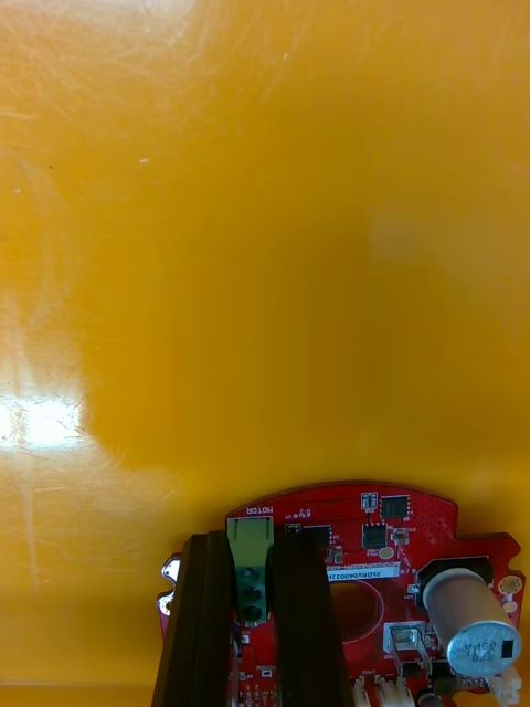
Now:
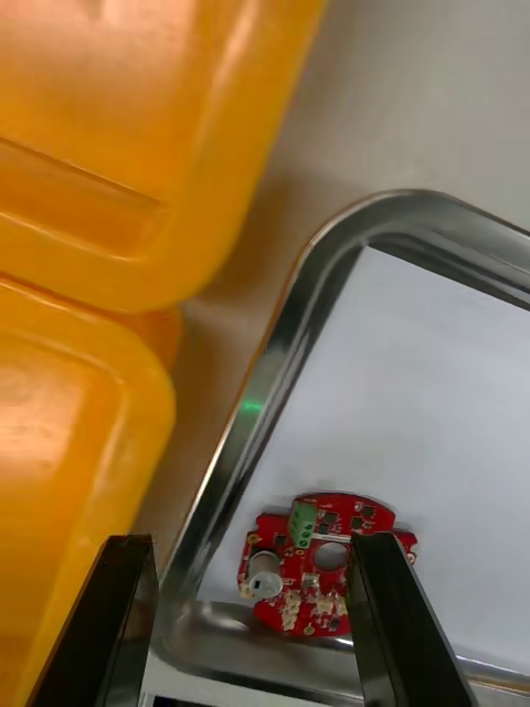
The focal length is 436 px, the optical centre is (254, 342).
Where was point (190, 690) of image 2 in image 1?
out of view
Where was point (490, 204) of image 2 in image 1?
out of view
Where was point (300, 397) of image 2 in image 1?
out of view
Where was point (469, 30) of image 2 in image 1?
out of view
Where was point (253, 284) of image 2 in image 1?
out of view
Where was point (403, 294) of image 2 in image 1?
out of view
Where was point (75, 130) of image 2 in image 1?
out of view
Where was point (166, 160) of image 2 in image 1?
out of view
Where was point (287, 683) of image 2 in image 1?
out of view
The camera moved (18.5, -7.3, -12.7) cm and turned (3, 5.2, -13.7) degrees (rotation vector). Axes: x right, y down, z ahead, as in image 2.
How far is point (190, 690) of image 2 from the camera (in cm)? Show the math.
Match in image 1: out of view, so can't triangulate
Depth ~ 27.1 cm
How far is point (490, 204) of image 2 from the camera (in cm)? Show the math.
Match in image 1: out of view, so can't triangulate
Depth ~ 16.6 cm
